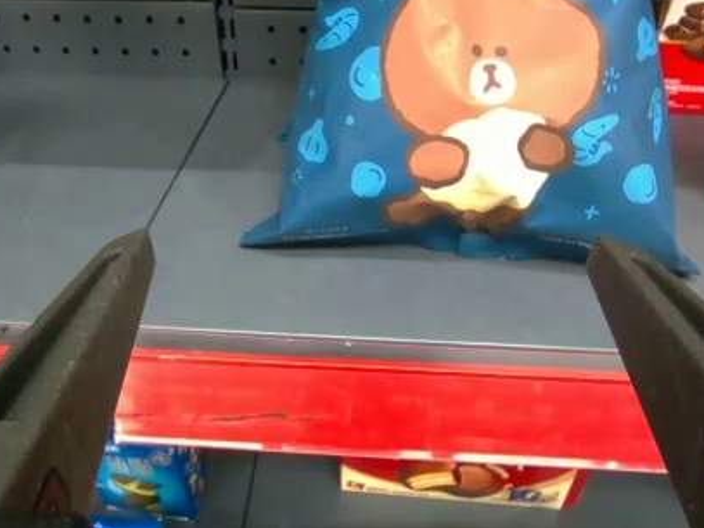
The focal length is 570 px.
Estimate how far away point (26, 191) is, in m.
0.325
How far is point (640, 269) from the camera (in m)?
0.107
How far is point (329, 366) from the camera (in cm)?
22.9
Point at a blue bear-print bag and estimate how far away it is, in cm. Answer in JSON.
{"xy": [481, 146], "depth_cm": 23.7}
